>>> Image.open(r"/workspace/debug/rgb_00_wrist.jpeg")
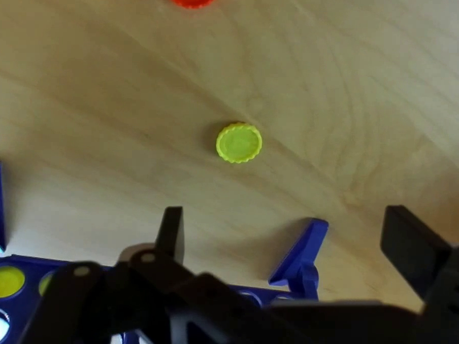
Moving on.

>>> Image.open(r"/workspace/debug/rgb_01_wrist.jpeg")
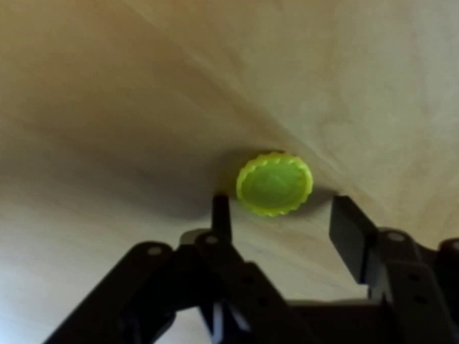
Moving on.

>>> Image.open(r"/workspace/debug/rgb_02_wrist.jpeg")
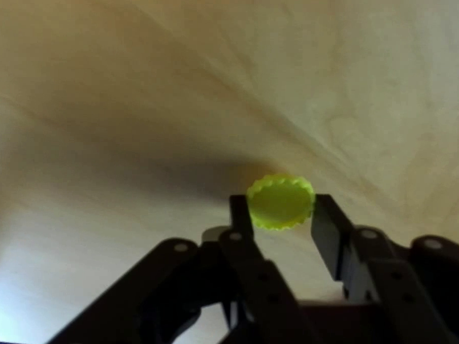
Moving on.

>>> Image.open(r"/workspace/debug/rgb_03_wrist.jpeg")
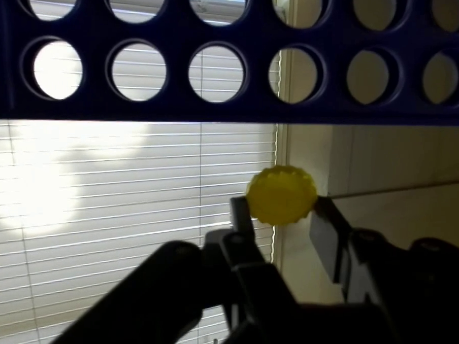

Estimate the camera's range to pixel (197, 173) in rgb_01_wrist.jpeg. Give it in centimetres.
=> ~15.7 centimeters
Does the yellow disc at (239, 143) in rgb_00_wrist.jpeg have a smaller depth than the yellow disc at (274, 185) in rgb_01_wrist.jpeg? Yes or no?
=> No
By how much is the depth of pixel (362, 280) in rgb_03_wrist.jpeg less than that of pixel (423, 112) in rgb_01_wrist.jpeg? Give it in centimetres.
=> 3.7 centimeters
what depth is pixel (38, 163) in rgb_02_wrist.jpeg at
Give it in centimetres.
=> ~16.2 centimeters
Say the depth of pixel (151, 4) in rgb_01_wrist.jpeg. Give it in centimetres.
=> ~11.3 centimeters
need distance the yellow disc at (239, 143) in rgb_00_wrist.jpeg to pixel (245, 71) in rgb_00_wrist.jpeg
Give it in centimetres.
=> ~5.1 centimeters
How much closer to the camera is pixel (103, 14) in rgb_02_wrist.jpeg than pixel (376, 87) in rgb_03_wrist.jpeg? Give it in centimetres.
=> 76.0 centimeters
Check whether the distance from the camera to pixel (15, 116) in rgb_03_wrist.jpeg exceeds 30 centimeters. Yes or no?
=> No
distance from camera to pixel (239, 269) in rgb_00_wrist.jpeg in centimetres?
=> ~37.6 centimeters
